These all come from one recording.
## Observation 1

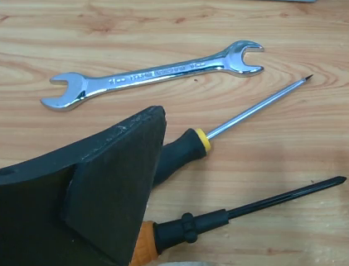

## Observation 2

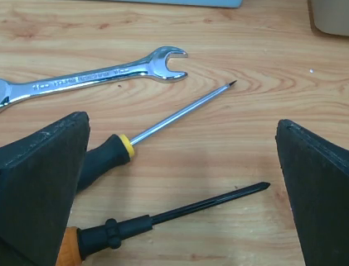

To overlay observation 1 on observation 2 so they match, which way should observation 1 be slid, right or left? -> Left
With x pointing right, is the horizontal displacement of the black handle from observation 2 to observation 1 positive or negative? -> Positive
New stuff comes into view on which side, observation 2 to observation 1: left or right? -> Left
